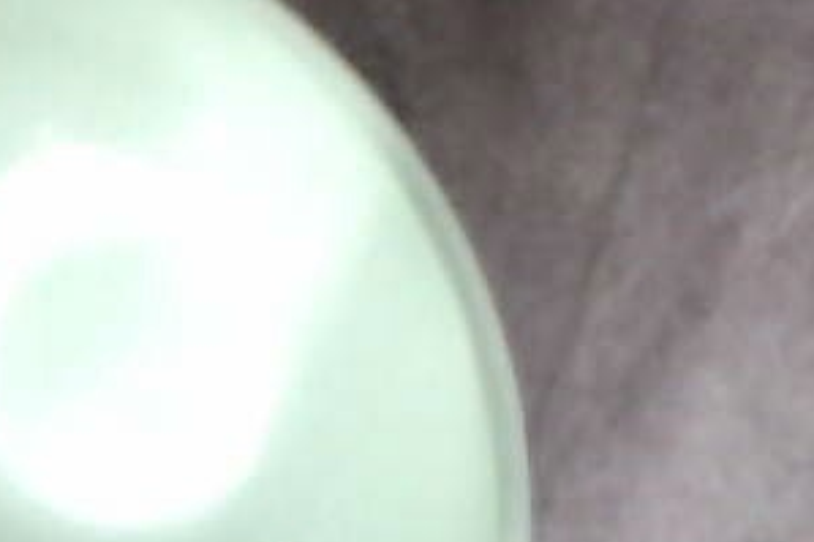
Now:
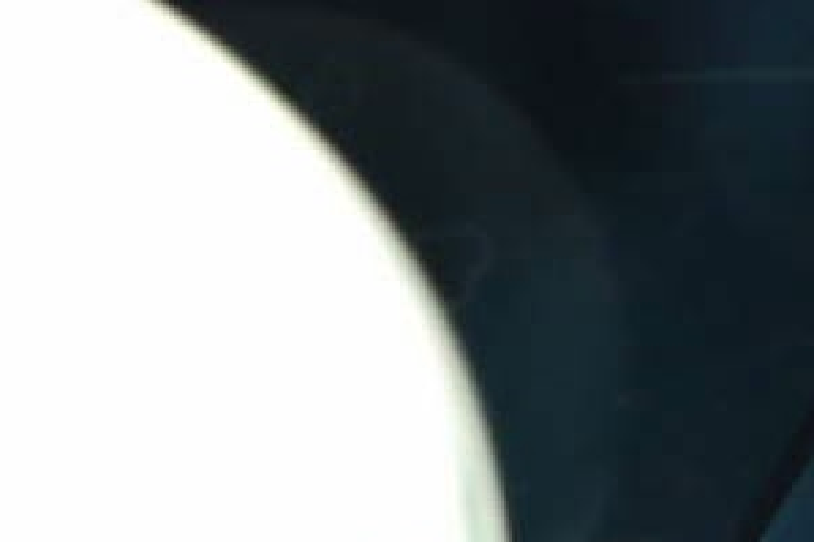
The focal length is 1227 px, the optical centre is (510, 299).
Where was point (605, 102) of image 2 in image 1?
out of view
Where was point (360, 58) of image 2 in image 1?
out of view
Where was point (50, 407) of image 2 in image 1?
out of view
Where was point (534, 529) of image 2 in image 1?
out of view
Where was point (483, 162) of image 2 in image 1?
out of view
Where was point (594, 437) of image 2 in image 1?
out of view
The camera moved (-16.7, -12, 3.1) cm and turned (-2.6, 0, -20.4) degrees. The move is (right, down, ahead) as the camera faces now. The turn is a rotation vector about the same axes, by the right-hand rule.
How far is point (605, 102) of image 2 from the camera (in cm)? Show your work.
Match in image 1: out of view, so can't triangulate
Estimated depth ≈ 15.5 cm
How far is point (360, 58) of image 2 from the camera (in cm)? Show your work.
Match in image 1: out of view, so can't triangulate
Estimated depth ≈ 15.9 cm
